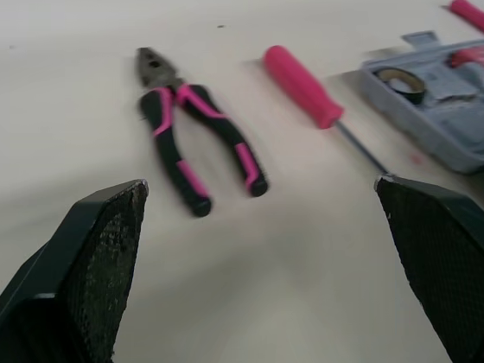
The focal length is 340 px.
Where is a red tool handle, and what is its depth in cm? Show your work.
Position in the image: (287, 71)
Edges: (290, 96), (311, 75)
Apparent span = √((311 − 290)² + (96 − 75)²) = 30 px
Real span ≈ 2.2 cm
Distance = focal length × real span ÷ apparent span = 340 × 2.2 ÷ 30 = 24.9 cm
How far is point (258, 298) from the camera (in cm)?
14.8
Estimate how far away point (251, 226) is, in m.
0.172
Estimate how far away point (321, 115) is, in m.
0.231
